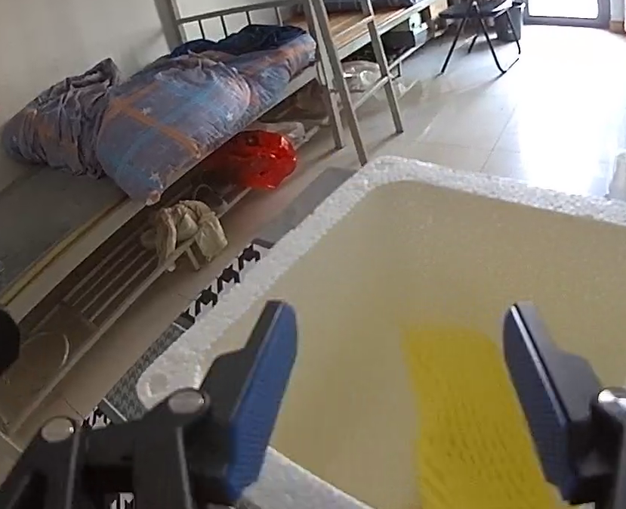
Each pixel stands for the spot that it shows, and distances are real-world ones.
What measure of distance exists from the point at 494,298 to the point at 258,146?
1.788 metres

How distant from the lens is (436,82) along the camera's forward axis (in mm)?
2610

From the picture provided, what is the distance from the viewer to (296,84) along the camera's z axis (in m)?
1.838

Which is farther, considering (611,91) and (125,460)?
(611,91)

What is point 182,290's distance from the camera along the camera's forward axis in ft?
5.405

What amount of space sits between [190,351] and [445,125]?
2216 millimetres

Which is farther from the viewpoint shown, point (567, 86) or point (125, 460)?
point (567, 86)

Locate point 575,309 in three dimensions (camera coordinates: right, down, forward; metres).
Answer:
(0.122, 0.030, 0.194)

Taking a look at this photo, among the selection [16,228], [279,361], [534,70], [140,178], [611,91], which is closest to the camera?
[279,361]

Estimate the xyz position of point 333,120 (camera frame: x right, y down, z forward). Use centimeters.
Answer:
(8.9, -63.5, 214.9)

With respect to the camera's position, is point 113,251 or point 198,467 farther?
point 113,251

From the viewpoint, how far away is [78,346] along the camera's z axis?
1.441 meters

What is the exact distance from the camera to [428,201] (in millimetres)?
226

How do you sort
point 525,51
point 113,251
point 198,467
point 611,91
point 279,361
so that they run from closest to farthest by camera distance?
point 198,467
point 279,361
point 113,251
point 611,91
point 525,51

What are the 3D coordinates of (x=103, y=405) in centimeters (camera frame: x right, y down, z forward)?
(-19.5, 14.1, 37.8)

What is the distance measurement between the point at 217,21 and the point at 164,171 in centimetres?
153.3

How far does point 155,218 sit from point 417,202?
64.27 inches

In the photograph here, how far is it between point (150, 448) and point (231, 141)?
1.963 metres

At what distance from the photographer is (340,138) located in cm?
218.9

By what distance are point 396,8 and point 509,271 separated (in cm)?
289.0

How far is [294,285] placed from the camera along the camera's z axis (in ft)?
0.674

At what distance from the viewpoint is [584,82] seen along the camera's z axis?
220.8cm

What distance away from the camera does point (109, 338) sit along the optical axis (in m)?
1.516
